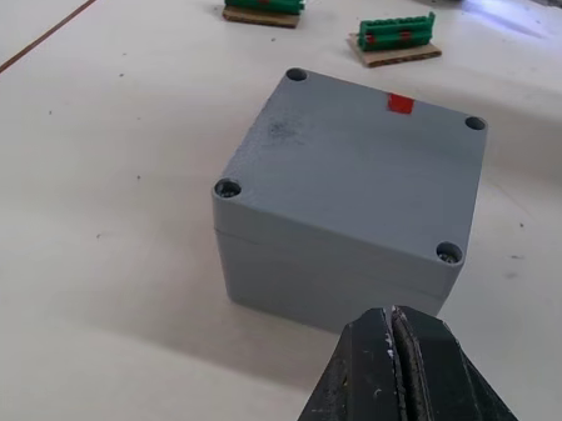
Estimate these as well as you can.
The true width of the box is 7.4 centimetres.
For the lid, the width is 7.4 centimetres.
